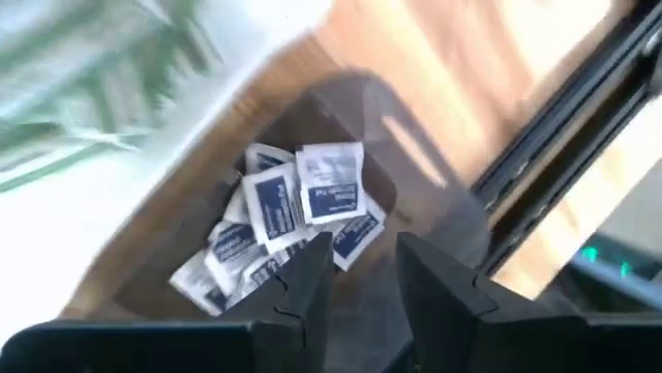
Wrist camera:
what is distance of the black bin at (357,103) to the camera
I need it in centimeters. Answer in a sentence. From the look of it, the black bin at (357,103) is 21.4 cm from the camera.
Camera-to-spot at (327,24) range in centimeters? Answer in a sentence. The distance between the lens and the spot at (327,24) is 19.2 cm.
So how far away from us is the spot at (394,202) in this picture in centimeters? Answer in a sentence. Measured from the camera, the spot at (394,202) is 24.7 cm away.
